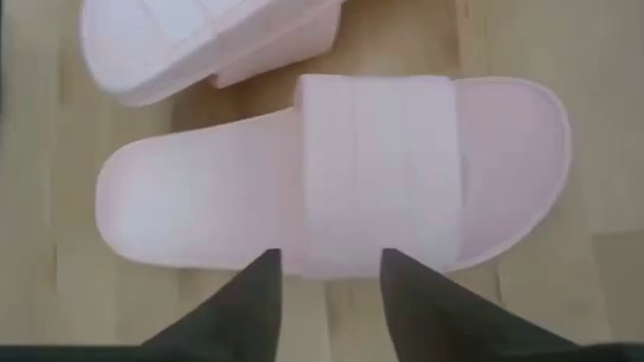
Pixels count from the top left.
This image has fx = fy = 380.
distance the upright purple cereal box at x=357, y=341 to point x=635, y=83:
Can't see any upright purple cereal box.
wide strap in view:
Yes.
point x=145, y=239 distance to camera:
209 millimeters.
